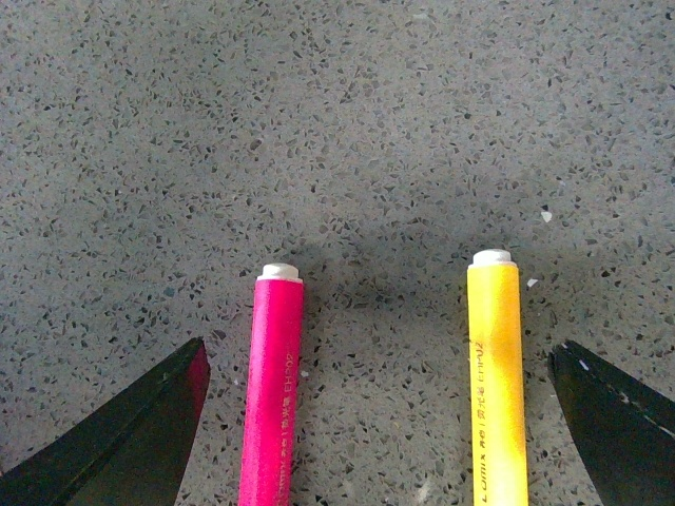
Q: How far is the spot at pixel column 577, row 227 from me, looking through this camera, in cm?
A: ~13.8 cm.
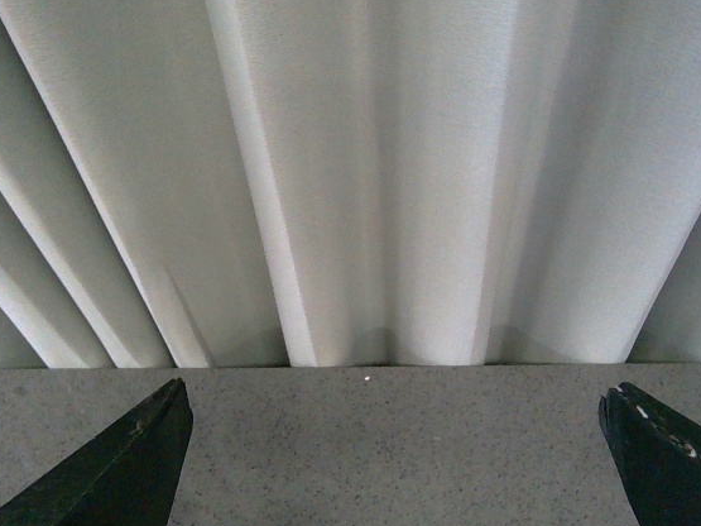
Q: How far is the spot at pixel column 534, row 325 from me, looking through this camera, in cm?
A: ~47.5 cm.
